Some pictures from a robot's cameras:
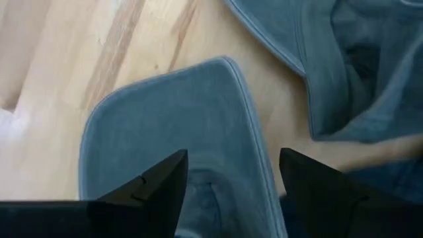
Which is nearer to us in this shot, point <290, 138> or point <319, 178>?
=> point <319, 178>
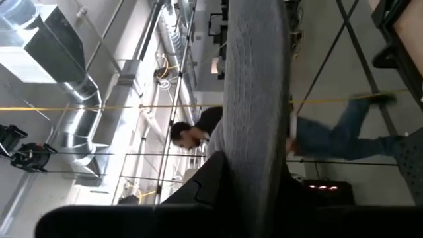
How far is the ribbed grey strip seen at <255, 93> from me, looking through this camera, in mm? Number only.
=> 71
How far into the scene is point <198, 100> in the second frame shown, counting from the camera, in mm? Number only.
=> 6002
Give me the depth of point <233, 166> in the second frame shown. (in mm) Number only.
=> 81
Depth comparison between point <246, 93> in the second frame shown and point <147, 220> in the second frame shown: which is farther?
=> point <246, 93> in the second frame shown
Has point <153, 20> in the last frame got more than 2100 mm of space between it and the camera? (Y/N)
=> Y
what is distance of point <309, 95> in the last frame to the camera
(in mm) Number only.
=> 3569
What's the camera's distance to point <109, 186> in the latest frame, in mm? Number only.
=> 2777
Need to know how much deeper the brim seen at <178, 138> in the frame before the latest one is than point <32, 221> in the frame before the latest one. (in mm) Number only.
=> 145
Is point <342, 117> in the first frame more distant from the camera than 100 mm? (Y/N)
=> Y
